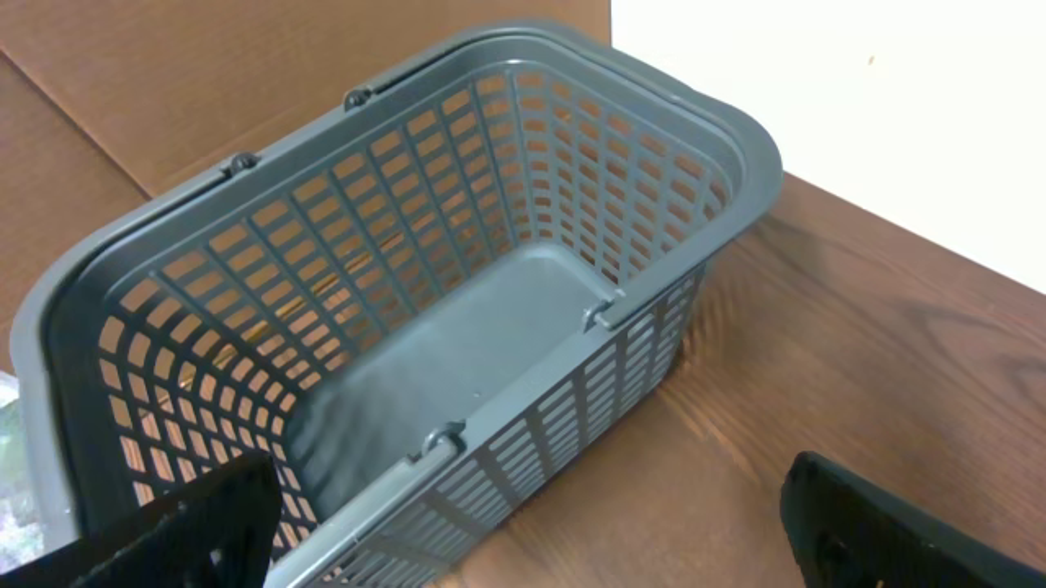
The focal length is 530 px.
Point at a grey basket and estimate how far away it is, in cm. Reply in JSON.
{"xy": [386, 309], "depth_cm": 54.8}
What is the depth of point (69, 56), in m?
0.417
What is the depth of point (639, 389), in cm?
44.7
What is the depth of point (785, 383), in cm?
51.6
